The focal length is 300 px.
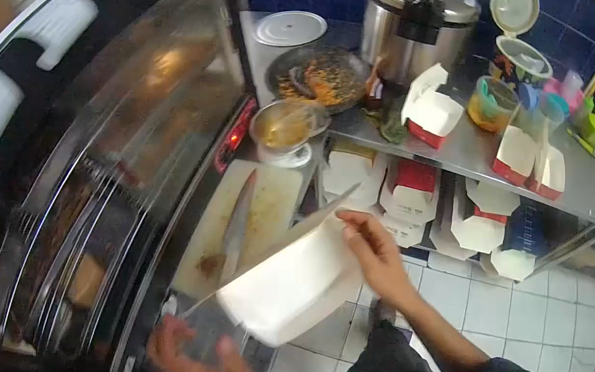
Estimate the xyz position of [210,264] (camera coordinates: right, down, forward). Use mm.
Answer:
(-213, 187, 689)

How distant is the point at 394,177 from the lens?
1.42 metres

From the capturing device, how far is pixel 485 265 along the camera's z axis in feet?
4.29

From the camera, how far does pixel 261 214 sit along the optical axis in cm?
74.9

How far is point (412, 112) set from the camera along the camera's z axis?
80.1 centimetres

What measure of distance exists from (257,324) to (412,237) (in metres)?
1.23

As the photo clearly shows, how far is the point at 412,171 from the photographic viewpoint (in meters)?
1.36

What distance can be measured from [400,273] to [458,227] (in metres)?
0.99

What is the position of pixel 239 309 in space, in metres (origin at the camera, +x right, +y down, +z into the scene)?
(-0.082, 0.167, 0.379)

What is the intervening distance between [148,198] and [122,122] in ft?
0.57

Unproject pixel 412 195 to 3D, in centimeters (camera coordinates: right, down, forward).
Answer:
(56.4, 4.5, 140.5)

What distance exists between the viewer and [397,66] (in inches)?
36.73

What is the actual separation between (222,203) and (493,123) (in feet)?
3.03

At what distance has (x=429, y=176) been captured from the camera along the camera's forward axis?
1313 mm

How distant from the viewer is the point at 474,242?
46.63 inches

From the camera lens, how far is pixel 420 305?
33.7 cm

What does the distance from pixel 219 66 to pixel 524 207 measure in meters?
1.44
